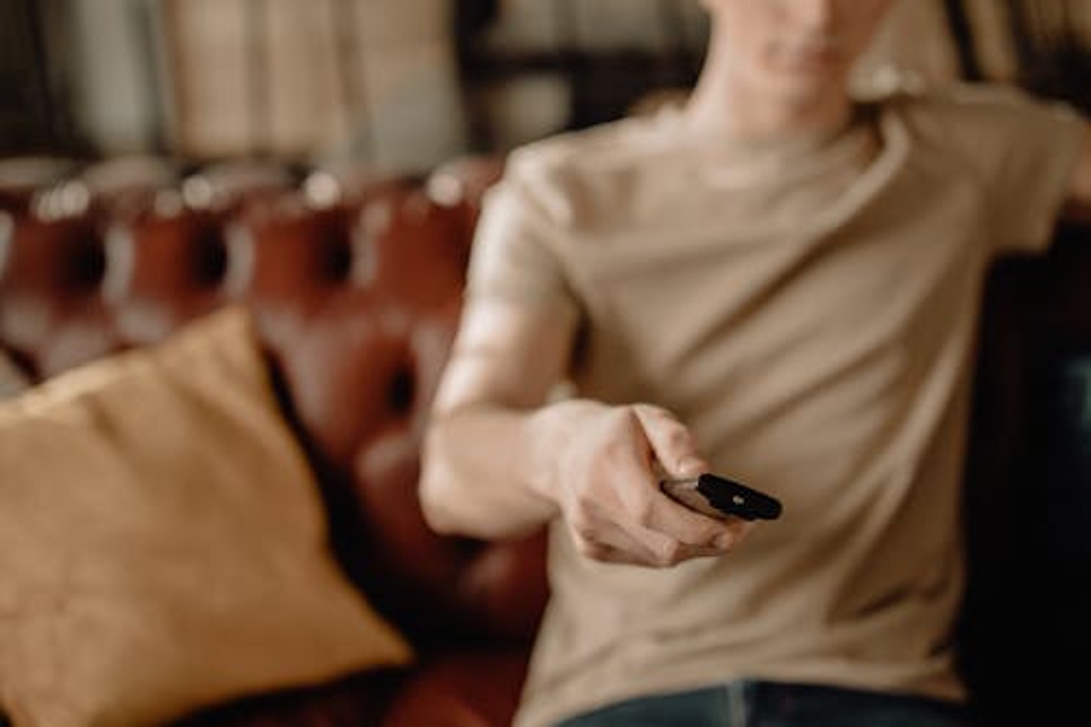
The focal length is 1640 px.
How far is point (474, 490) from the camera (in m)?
1.23
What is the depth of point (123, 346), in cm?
163.6
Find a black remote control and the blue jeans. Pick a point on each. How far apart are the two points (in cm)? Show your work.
Black remote control: at (723, 498), depth ≈ 97.2 cm
Blue jeans: at (777, 706), depth ≈ 128.4 cm
Difference across the image ≈ 20.3 cm
Depth difference = 128.4 - 97.2 = 31.2 cm
Distance = √(difference across the image² + depth difference²) = √(20.3² + 31.2²) = 37.2 cm
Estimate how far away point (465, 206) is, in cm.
164.9
